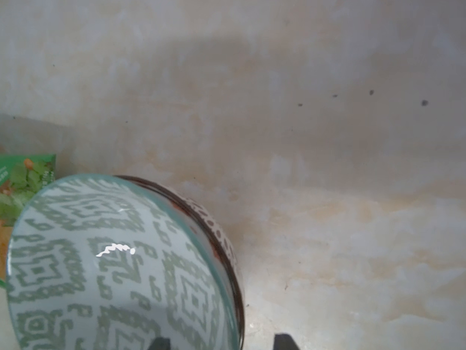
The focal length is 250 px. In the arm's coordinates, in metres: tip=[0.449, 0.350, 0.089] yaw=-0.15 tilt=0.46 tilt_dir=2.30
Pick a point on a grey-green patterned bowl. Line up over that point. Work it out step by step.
Grey-green patterned bowl: pixel (111, 269)
Spot straight below the gripper: (257, 259)
Error right in the picture ≈ -0.068 m
Error up in the picture ≈ 0.005 m (as if seen from straight overhead; perspective puts the point's pixel below the landing spot)
Picture right, in the arm's axes = (cos(yaw), sin(yaw)) = (cos(-0.15), sin(-0.15)) = (0.989, -0.149)
Picture up, in the arm's axes = (-sin(yaw), cos(yaw)) = (0.149, 0.989)
Move = error right × picture right + error up × picture up = -0.068 × (0.989, -0.149) + 0.005 × (0.149, 0.989) = (-0.067, 0.015) m
New position = tip + move = (0.449, 0.350) + (-0.067, 0.015) = (0.382, 0.365) m
Length of the move = √((-0.067)² + 0.015²) = 0.069 m
Lined up before the move (within 0.02 m)? 0.069 ≥ 0.02, so no
